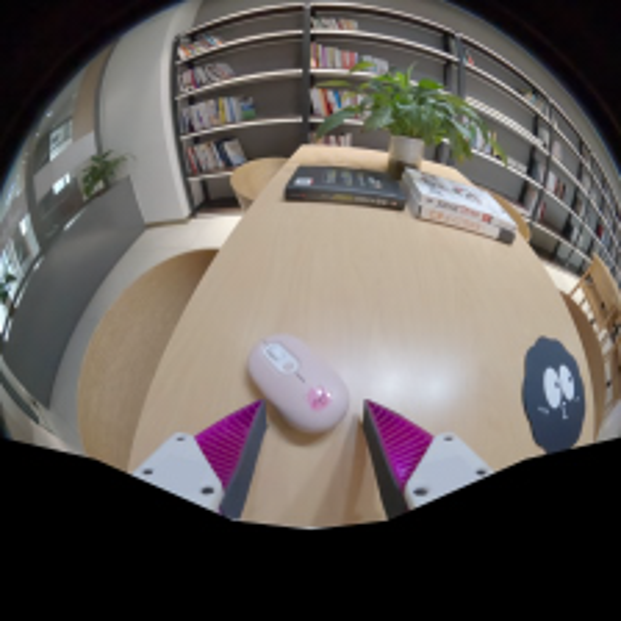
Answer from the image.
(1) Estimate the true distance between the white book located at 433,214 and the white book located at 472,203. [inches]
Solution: 4.6 inches.
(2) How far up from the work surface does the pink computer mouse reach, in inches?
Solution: 1.5 inches.
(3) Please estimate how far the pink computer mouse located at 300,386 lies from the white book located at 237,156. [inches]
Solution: 85.6 inches.
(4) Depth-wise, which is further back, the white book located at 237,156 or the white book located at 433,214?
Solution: The white book located at 237,156.
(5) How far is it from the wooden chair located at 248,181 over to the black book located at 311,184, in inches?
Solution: 15.9 inches.
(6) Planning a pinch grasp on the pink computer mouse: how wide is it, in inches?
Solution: 2.1 inches.
